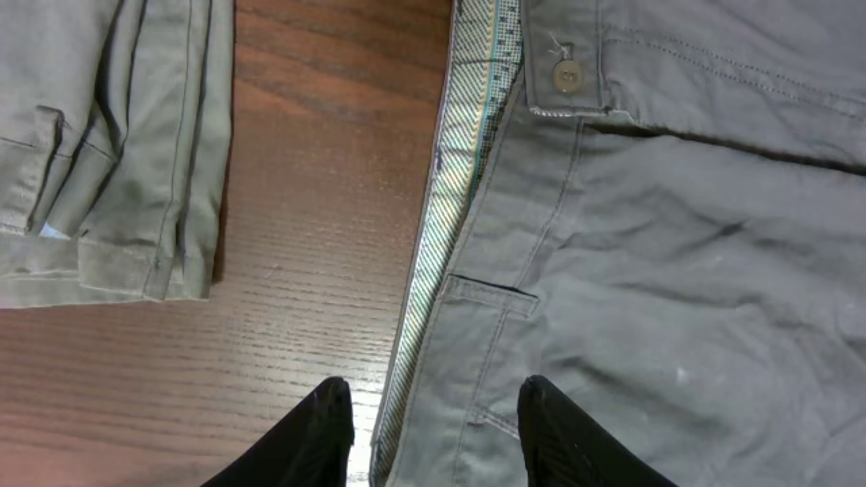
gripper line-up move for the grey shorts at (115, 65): 13 cm to the left, 6 cm up
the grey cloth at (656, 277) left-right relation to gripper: Right
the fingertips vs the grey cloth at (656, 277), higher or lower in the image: Lower
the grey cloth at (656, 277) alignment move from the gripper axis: 12 cm to the right, 4 cm down
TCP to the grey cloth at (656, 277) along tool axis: 13 cm
